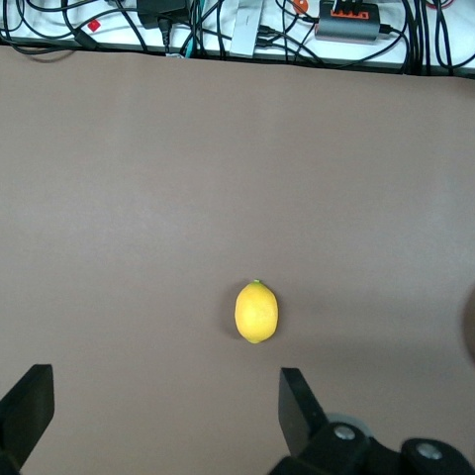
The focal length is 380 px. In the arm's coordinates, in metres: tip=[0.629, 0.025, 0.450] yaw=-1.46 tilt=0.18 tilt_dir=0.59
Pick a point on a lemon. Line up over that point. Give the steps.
Lemon: at (257, 307)
Spot straight below the gripper: (209, 301)
Offset right in the image ≈ 0.071 m
Offset up in the image ≈ -0.005 m
Image right, in the arm's axes = (cos(yaw), sin(yaw)) = (cos(-1.46), sin(-1.46)) = (0.111, -0.994)
Image up, in the arm's axes = (-sin(yaw), cos(yaw)) = (0.994, 0.111)
Move = offset right × image right + offset up × image up = 0.071 × (0.111, -0.994) + (-0.005) × (0.994, 0.111) = (0.003, -0.071) m
Goal = tip + move = (0.629, 0.025) + (0.003, -0.071) = (0.632, -0.046) m
Distance to move = √(0.003² + (-0.071)²) = 0.071 m
Lined up already (within 0.02 m)? 0.071 ≥ 0.02, so no
